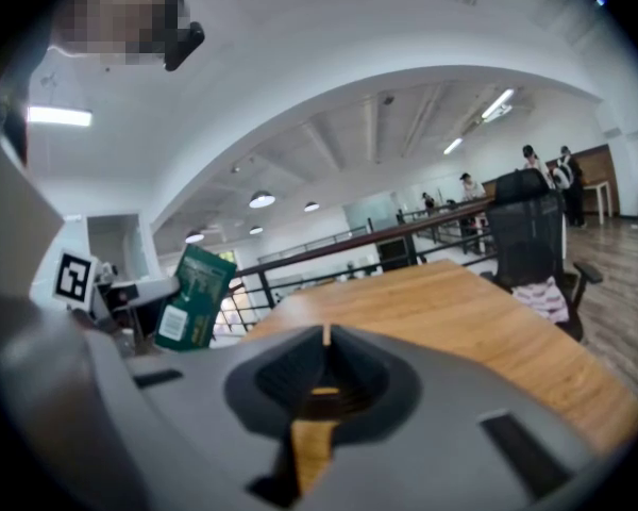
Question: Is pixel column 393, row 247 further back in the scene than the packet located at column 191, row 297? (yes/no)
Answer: yes

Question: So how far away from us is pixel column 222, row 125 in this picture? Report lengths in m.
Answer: 1.21

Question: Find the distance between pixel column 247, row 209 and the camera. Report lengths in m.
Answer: 6.53

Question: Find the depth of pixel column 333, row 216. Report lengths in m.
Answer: 6.28

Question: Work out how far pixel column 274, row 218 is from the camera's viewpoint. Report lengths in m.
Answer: 6.99

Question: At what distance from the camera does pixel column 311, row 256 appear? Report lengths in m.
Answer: 1.24

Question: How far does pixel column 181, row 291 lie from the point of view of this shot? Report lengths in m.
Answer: 0.19

